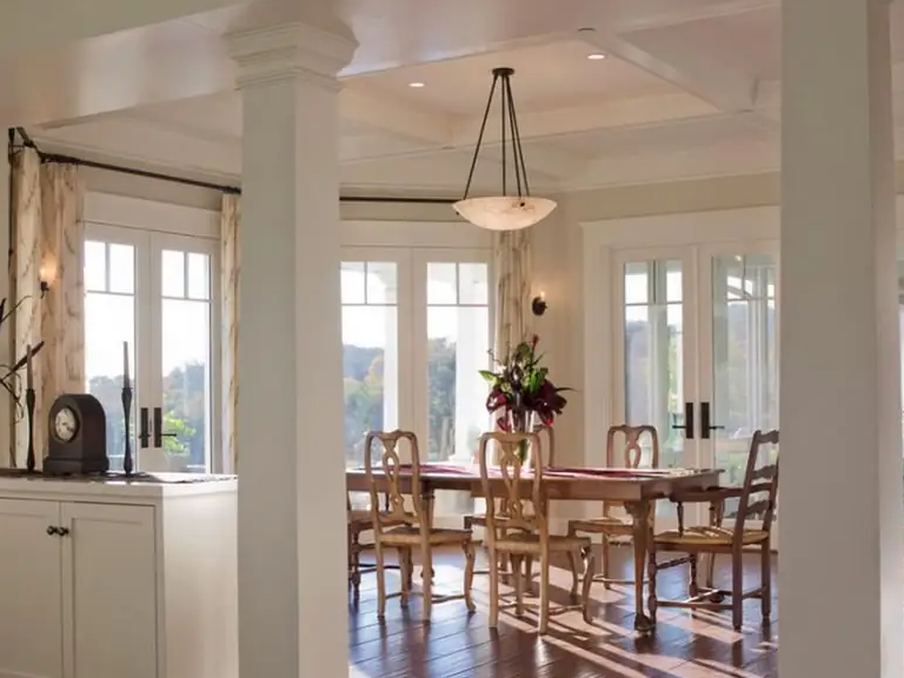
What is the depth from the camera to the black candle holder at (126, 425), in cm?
492.0
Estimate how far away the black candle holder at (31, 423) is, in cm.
538.3
